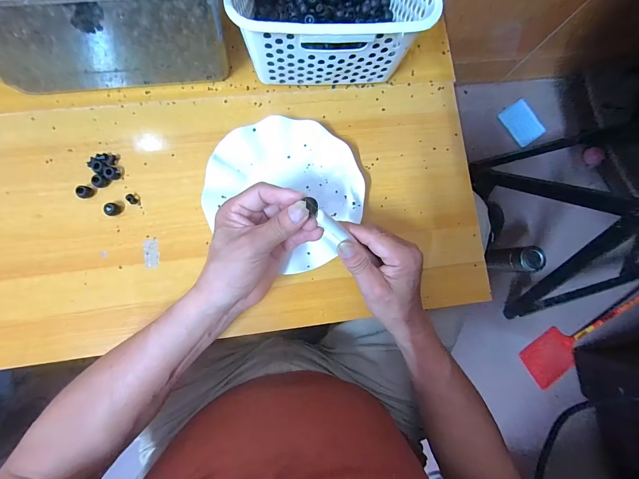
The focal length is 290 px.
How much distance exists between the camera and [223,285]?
25.8 centimetres

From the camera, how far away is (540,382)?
2.866 feet

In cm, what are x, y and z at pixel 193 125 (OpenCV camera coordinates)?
(-15.9, -14.4, 37.1)

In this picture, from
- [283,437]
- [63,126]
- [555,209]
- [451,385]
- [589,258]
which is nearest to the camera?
[283,437]

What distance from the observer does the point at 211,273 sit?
26.2 centimetres

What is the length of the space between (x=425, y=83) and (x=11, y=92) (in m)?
0.510

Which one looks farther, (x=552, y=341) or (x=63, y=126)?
(x=552, y=341)

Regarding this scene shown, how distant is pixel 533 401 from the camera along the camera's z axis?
864 mm

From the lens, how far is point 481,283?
0.375m

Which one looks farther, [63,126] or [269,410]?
[63,126]

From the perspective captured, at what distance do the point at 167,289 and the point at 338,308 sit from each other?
0.204 metres

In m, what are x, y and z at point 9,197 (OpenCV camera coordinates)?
(-0.360, -0.049, 0.343)

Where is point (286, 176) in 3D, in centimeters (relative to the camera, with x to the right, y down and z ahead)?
(-4.2, -7.9, 37.2)

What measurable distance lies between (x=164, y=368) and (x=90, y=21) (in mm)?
361

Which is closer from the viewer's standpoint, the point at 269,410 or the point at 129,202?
the point at 269,410

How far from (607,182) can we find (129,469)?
1369 mm

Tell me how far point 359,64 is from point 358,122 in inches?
2.67

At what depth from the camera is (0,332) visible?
1.064 feet

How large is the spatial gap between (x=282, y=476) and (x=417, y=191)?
337mm

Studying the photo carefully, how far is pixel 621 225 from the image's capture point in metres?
0.505

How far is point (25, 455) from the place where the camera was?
9.68 inches

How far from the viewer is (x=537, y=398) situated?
0.865 meters

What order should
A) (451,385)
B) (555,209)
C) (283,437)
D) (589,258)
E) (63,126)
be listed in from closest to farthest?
(283,437)
(451,385)
(63,126)
(589,258)
(555,209)
